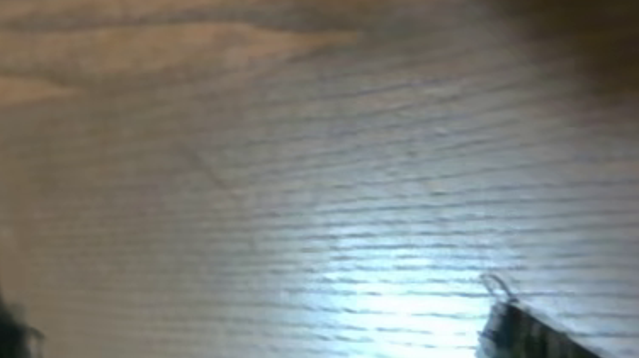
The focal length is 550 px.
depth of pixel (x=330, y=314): 18.0cm
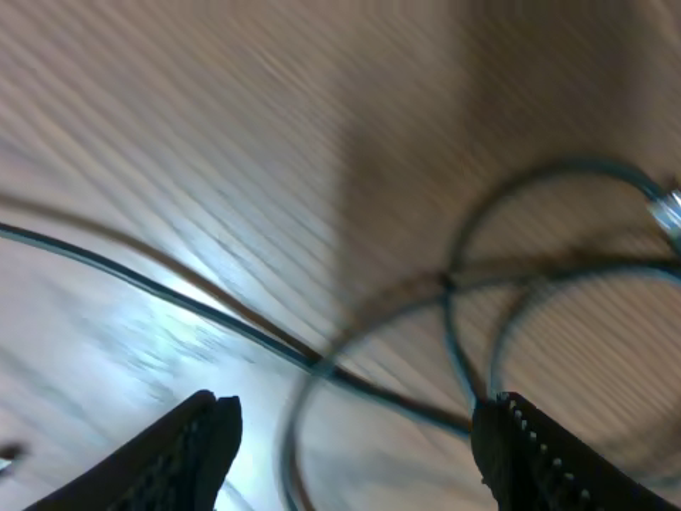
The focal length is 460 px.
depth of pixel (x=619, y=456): 19.3cm
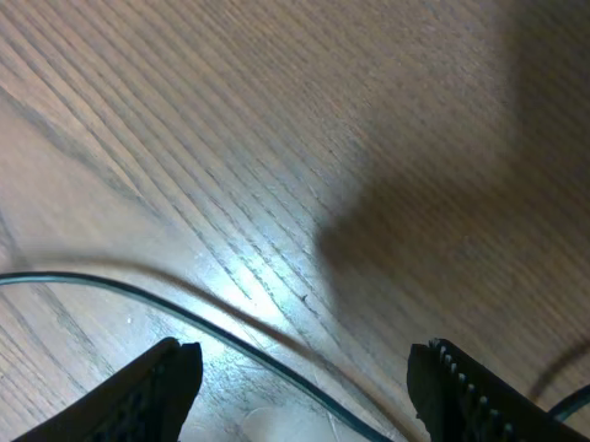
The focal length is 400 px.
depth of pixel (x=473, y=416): 7.3cm
